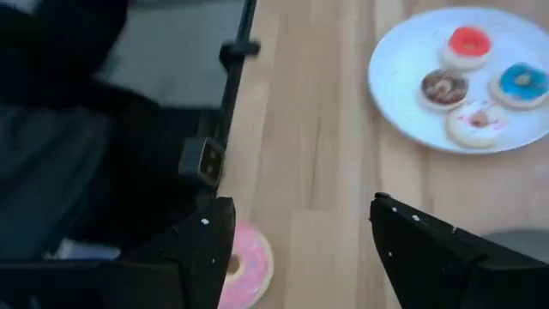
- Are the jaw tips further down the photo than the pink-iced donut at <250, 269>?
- no
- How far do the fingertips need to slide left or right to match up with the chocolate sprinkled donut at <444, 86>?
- right 17.2 cm
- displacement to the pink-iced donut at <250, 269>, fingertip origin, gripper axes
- left 3.4 cm, down 13.1 cm, forward 10.5 cm
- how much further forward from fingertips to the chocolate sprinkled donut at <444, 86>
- about 21.1 cm
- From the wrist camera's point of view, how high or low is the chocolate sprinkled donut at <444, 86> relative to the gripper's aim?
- up 2.1 cm
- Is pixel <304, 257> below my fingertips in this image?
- yes
